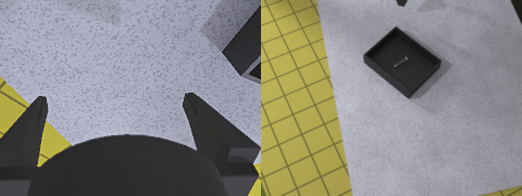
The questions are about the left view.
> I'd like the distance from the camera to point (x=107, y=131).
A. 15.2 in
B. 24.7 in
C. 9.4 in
C. 9.4 in
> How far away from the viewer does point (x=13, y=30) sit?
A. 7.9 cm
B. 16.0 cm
B. 16.0 cm
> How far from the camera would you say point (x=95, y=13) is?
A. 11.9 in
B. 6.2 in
B. 6.2 in
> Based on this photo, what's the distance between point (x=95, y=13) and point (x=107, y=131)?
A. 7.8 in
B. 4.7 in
B. 4.7 in
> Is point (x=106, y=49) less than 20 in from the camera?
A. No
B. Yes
B. Yes
